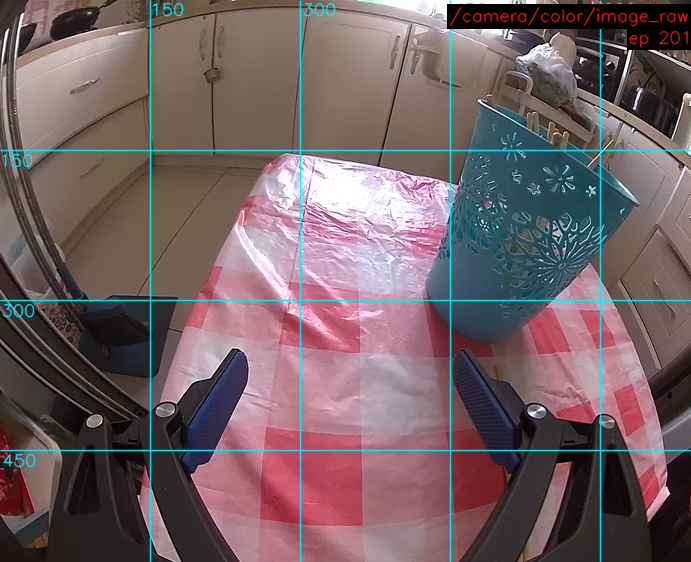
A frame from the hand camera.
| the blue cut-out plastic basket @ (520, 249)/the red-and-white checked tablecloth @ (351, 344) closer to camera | the blue cut-out plastic basket |
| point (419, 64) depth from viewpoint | 30.3 inches |
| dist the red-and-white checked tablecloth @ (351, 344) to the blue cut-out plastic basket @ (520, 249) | 4.9 inches |
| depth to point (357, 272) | 9.4 inches |
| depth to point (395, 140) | 40.2 inches |
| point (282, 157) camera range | 14.1 inches |
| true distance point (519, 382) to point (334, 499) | 6.4 inches |
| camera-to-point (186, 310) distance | 26.0 inches |
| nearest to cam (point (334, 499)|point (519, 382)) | point (334, 499) |
